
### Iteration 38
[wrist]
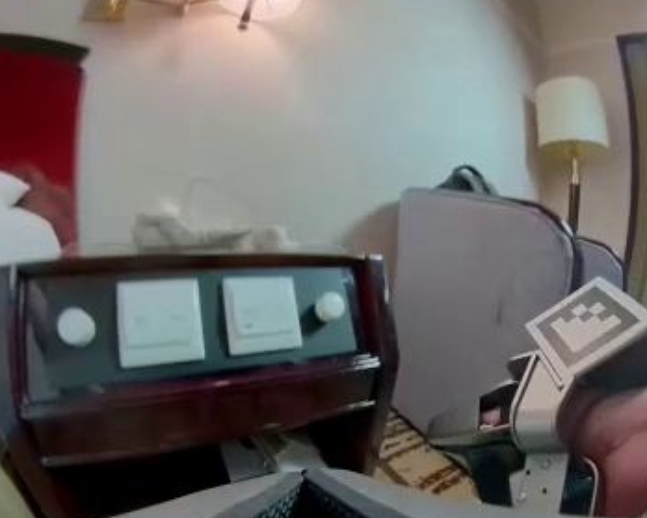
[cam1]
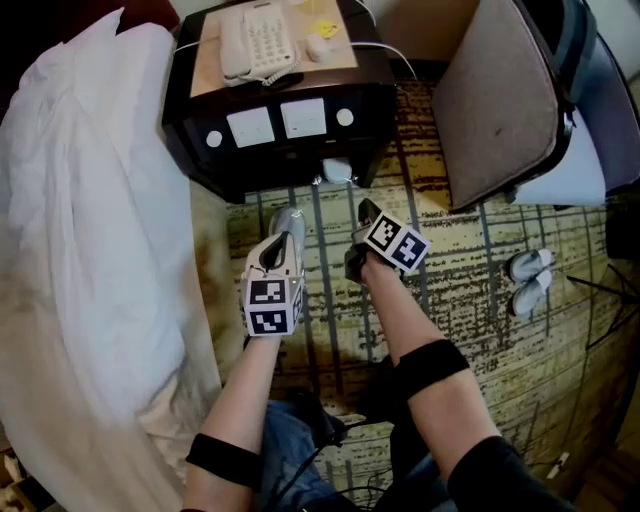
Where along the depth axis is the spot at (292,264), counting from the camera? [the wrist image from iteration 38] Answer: 37 cm

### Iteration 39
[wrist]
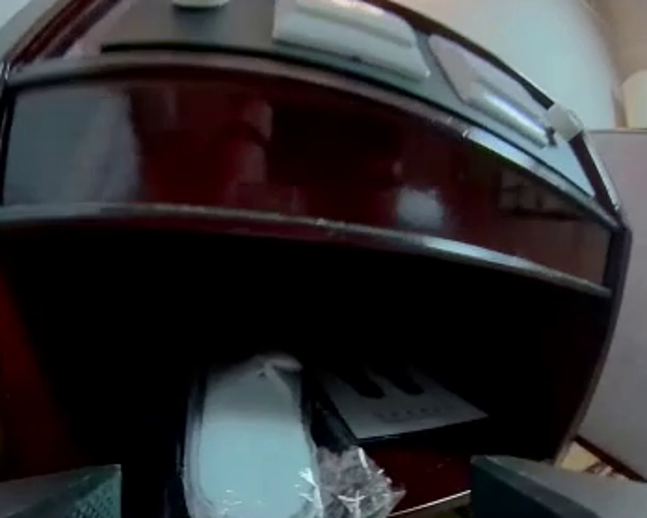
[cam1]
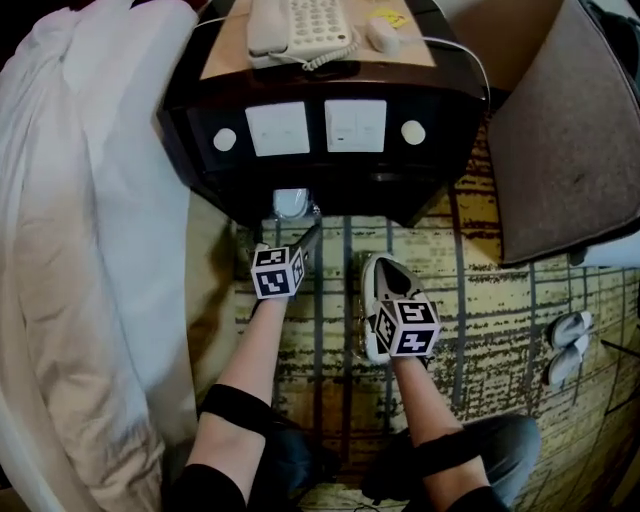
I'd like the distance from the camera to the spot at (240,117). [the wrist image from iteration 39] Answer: 11 cm
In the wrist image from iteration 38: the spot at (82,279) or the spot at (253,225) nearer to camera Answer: The spot at (82,279)
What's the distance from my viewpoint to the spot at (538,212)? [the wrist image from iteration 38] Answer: 50 cm
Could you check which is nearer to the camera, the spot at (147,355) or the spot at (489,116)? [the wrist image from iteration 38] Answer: The spot at (147,355)
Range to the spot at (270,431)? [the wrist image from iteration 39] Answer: 17 cm
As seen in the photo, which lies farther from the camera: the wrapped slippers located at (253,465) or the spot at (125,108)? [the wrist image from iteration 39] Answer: The wrapped slippers located at (253,465)
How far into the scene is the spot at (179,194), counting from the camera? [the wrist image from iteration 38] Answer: 69 cm
